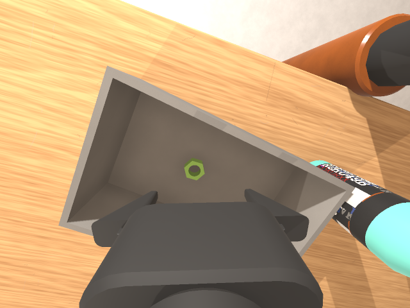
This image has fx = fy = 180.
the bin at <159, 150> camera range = 24.3 centimeters
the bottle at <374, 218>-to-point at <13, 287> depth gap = 14.0 centimeters
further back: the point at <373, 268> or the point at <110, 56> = The point at <373, 268>
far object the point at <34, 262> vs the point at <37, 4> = The point at <34, 262>
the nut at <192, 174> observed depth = 24.9 centimeters
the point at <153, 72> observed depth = 21.7 centimeters
